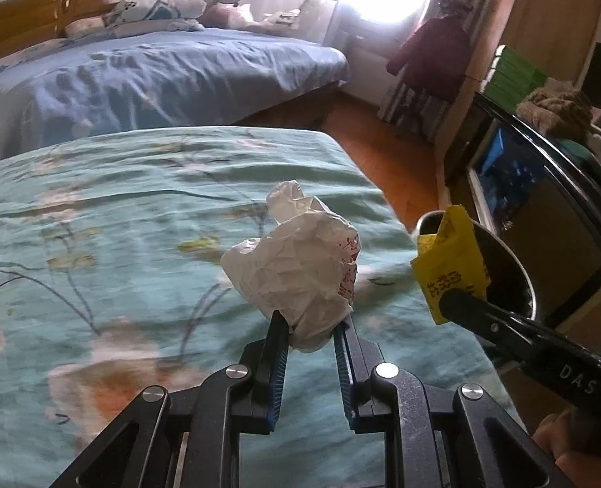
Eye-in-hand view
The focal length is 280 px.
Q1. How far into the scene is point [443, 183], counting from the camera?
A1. 58.1 inches

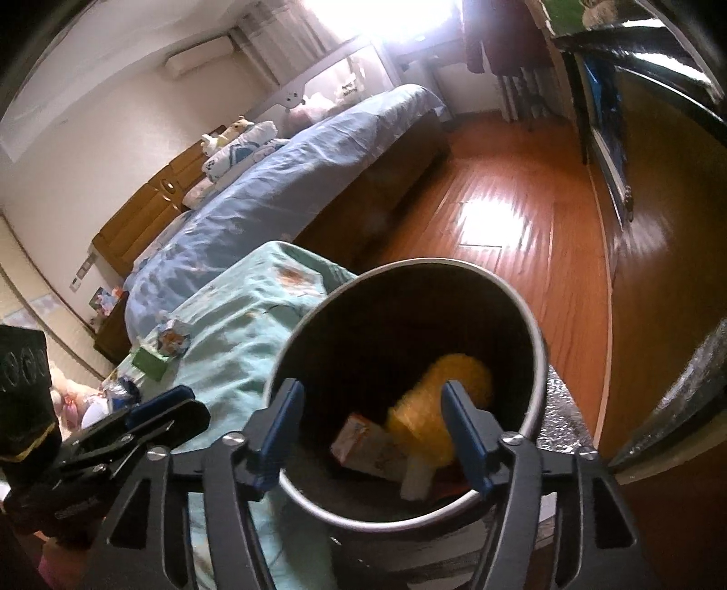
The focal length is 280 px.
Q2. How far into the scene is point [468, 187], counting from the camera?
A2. 47.3 inches

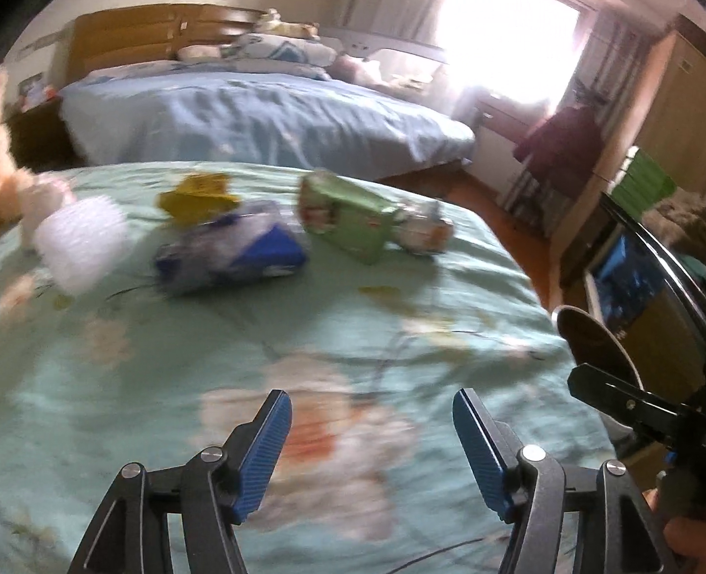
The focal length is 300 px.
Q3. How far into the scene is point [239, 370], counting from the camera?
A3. 6.5 inches

